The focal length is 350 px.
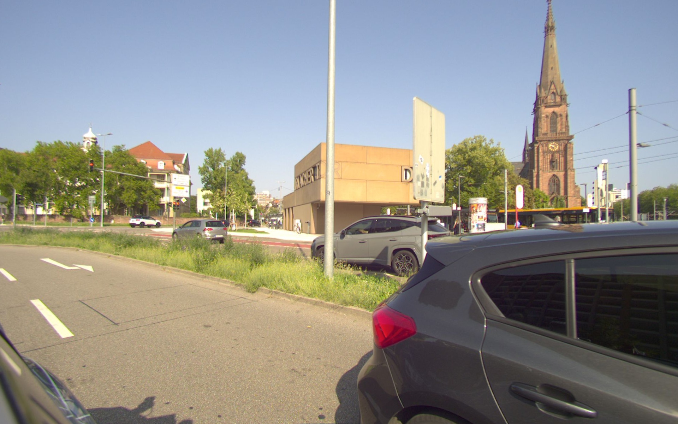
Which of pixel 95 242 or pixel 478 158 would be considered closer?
pixel 95 242

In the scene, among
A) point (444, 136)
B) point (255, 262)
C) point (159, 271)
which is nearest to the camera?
point (444, 136)

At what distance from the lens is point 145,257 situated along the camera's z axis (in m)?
11.2

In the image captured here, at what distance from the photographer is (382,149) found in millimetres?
30551

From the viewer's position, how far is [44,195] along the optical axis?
2635 inches

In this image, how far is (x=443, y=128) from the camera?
6358mm

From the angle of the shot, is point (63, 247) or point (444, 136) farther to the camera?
point (63, 247)

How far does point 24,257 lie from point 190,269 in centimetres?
943

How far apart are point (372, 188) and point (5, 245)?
23727mm

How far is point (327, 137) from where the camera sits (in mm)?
7427

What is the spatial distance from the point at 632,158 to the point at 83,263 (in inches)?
863

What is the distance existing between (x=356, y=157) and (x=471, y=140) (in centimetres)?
5783

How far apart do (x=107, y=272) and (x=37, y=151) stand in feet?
301

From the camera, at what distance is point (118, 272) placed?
9790 mm

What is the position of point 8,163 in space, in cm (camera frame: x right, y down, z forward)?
(-7254, -1028, 7853)

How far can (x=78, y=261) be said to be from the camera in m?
12.4

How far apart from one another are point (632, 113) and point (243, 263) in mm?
17492

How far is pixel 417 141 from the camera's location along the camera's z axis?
5592 millimetres

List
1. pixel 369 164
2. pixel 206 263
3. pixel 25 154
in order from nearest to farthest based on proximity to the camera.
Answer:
pixel 206 263 → pixel 369 164 → pixel 25 154

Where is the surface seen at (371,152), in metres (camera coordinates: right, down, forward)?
(3.26, -4.82, 30.20)

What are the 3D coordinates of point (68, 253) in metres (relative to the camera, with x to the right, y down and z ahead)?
(-11.20, 1.76, 14.89)

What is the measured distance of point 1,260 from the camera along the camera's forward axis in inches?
506

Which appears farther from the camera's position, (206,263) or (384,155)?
(384,155)
